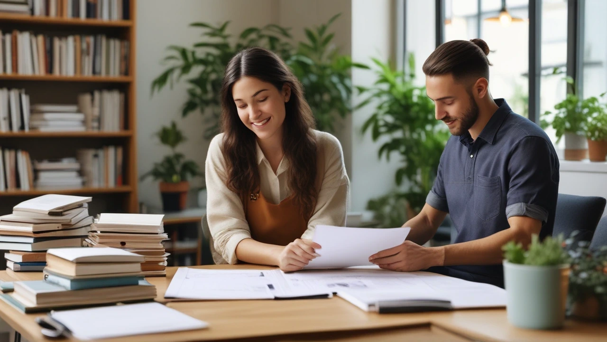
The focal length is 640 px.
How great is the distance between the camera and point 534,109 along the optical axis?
3.54 m

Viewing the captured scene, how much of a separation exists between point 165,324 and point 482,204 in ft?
3.52

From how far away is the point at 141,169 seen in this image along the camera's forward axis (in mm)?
4254

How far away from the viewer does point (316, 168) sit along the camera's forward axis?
2041 millimetres

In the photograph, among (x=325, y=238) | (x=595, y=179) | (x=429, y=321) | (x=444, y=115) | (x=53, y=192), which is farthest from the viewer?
(x=53, y=192)

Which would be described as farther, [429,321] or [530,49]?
[530,49]

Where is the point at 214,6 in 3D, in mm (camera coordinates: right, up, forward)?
(-613, 1129, 4434)

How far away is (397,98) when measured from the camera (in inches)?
156

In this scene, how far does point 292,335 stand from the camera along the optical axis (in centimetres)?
113

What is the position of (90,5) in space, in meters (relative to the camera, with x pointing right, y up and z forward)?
(-1.24, 0.96, 3.75)

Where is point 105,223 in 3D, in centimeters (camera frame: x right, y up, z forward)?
(-52, -14, 168)

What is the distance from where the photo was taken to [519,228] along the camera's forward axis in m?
1.69

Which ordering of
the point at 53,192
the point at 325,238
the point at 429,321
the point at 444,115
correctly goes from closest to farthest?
1. the point at 429,321
2. the point at 325,238
3. the point at 444,115
4. the point at 53,192

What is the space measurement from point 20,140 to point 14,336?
7.90ft

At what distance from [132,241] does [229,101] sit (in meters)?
0.59

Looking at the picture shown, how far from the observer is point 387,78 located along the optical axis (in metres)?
3.96

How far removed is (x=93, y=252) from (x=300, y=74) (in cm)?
267

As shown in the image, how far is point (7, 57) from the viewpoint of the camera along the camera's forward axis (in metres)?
3.59

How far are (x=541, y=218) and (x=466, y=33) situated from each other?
260cm

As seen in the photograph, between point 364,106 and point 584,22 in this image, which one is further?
point 364,106

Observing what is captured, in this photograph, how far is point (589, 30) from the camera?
3.27 metres

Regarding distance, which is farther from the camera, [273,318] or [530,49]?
[530,49]

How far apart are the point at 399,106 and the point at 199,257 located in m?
1.53
